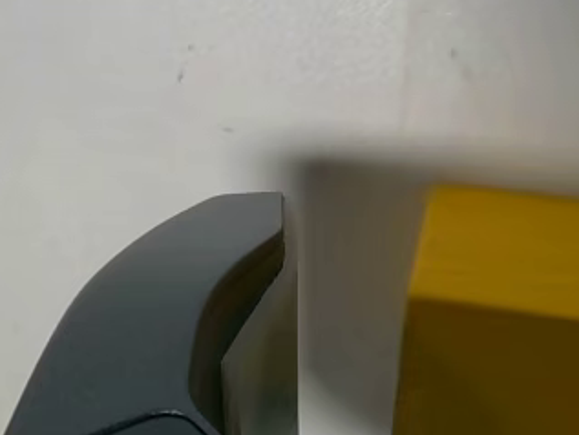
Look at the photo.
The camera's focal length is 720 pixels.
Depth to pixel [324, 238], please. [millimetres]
I'd say 158 millimetres.
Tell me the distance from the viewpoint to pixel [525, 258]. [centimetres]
Its depth is about 11.8 centimetres.
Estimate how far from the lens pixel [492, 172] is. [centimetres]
Depth: 14.1 centimetres.
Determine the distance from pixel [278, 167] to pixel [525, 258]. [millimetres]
~56 millimetres
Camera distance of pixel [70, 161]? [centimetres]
Depth: 16.5 centimetres.
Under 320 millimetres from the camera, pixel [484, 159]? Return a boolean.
true
